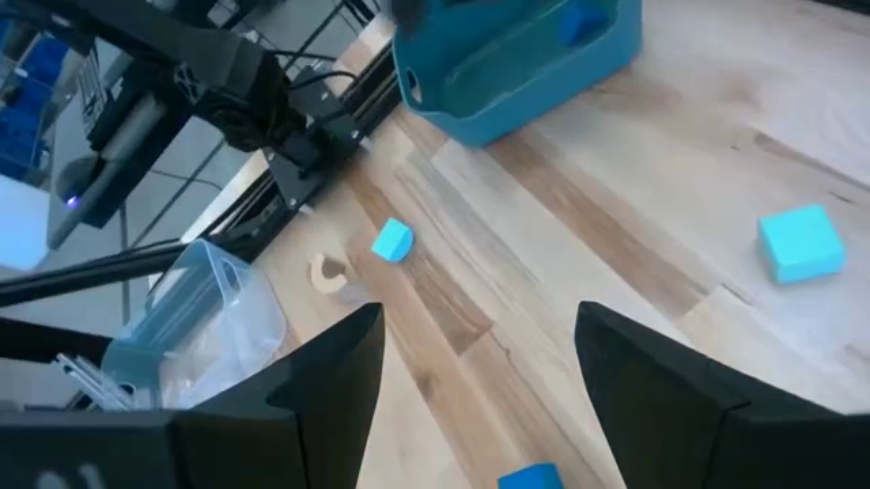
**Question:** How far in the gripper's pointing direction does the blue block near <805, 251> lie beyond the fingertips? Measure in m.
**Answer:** The blue block near <805, 251> lies ahead of the gripper tips, along the gripper axis, by 0.120 m.

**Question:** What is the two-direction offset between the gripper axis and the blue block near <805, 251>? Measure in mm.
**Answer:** The sideways and vertical offset from the gripper's axis to the blue block near <805, 251> is 181 mm right and 26 mm down.

